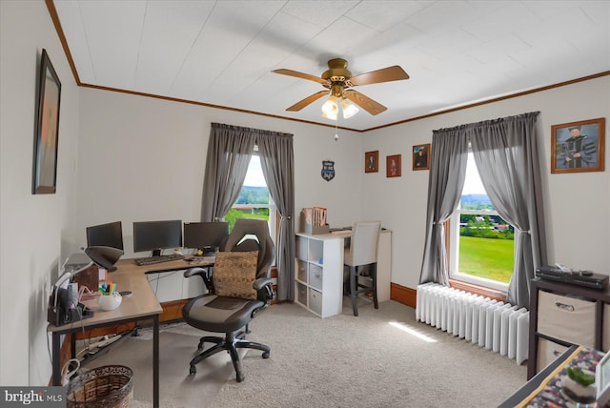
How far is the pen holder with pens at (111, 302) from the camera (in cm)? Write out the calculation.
Opposite edges: (98, 301), (121, 301)
True size ≈ 14.3 cm
Size in pixels = 121 - 98 = 23 px
Focal length ≈ 300 px
Depth = focal length * true size / size in pixels = 300 * 14.3 / 23 = 186.5 cm
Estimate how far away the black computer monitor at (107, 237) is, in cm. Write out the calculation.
Opposite edges: (86, 235), (122, 235)
True size ≈ 33.4 cm
Size in pixels = 122 - 86 = 36 px
Depth = focal length * true size / size in pixels = 300 * 33.4 / 36 = 278.3 cm
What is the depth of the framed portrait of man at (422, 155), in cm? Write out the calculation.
Opposite edges: (421, 144), (421, 170)
True size ≈ 33.7 cm
Size in pixels = 170 - 144 = 26 px
Depth = focal length * true size / size in pixels = 300 * 33.7 / 26 = 388.8 cm
